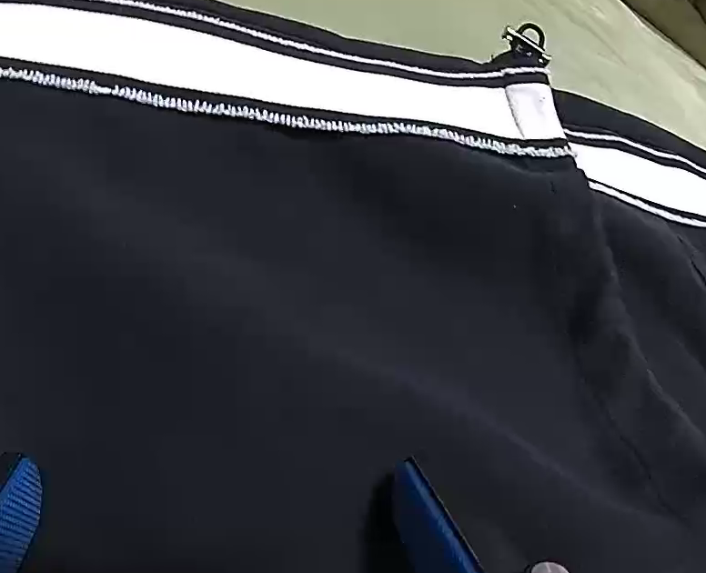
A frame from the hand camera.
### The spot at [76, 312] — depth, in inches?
About 5.0 in from the camera.

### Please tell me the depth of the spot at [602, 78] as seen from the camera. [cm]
Roughly 40.3 cm from the viewpoint.

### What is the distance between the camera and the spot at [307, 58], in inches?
Somewhere near 8.0 in.

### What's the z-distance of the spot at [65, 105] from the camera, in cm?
I'd estimate 15.9 cm.

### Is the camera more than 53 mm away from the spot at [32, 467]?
yes

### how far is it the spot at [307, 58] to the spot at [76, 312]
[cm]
About 13.2 cm.

